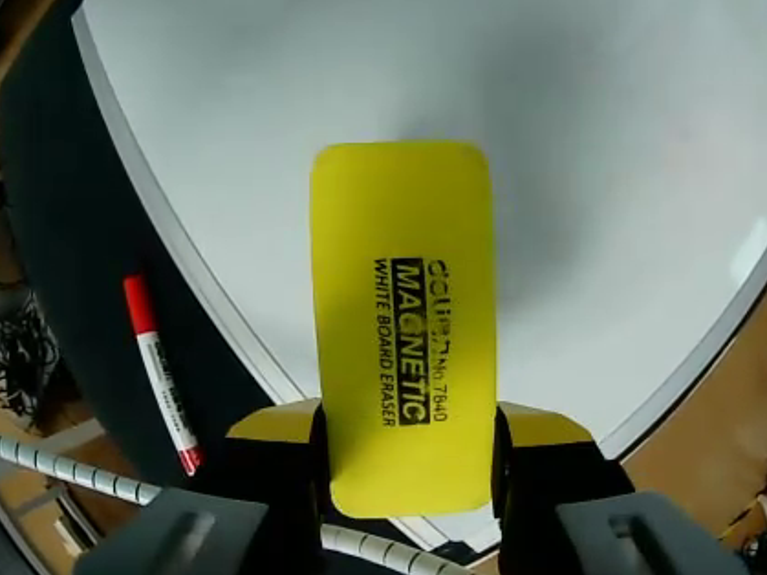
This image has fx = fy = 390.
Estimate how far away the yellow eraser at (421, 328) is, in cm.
9.4
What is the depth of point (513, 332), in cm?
18.9
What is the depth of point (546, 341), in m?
0.187
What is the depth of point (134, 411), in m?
0.205
